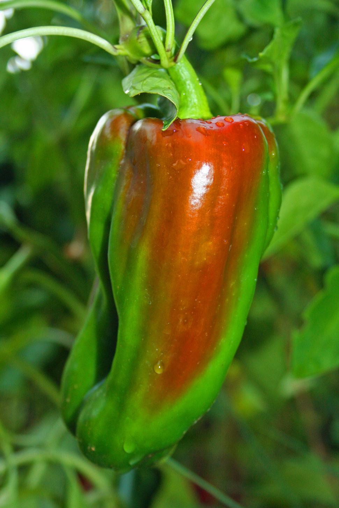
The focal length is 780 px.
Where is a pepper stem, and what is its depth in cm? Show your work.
Pixel: (189, 91)
Edges: (178, 62), (199, 118)
Size in pixels = √((199 - 178)² + (118 - 62)²) = 60 px
Physical size ≈ 2.1 cm
Distance = focal length × physical size / size in pixels = 780 × 2.1 / 60 = 27.3 cm
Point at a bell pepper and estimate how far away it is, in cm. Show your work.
Pixel: (170, 276)
Edges: (121, 469), (210, 119)
Size in pixels = √((210 - 121)² + (469 - 119)²) = 361 px
Physical size ≈ 12.5 cm
Distance = focal length × physical size / size in pixels = 780 × 12.5 / 361 = 27.0 cm
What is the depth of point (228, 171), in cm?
25.9
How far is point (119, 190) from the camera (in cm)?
27.4
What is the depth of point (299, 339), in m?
0.343
